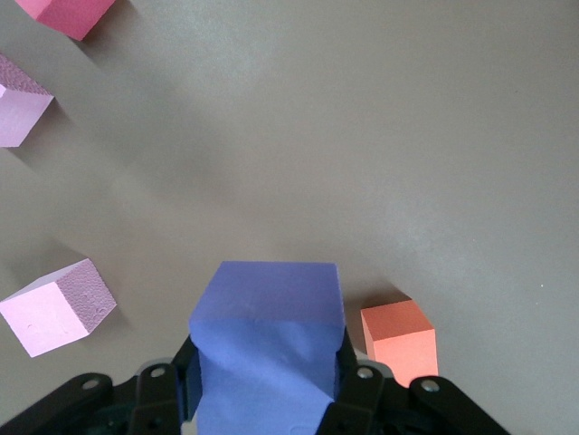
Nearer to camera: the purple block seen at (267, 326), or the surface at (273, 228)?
The purple block seen at (267, 326)

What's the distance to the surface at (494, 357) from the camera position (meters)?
Roughly 0.413m

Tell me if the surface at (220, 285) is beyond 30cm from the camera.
No

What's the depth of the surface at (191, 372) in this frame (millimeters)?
Roughly 128mm

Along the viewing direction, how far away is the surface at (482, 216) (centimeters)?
Roughly 36.9cm

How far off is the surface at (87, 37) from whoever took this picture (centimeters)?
Roughly 31.6cm

